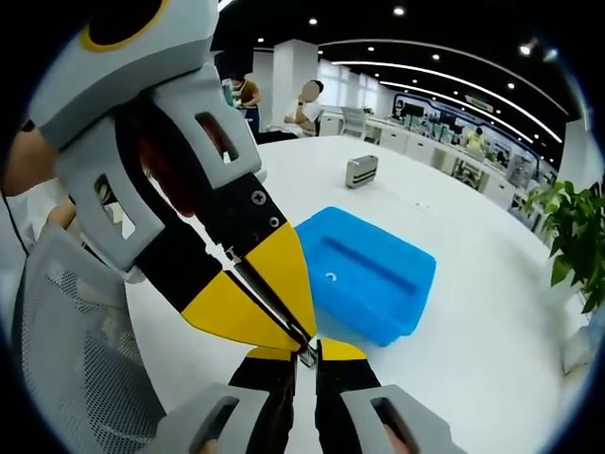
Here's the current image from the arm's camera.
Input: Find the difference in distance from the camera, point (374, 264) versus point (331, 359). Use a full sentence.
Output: Point (374, 264) is farther from the camera than point (331, 359) by 7 inches.
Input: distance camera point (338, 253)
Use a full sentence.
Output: Point (338, 253) sits 11 inches from the camera.
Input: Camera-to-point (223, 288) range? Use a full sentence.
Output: In this image, the depth of point (223, 288) is roughly 2 inches.
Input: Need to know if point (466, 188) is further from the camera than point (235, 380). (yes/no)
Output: yes
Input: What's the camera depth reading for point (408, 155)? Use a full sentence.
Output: Point (408, 155) has a depth from the camera of 81 inches.
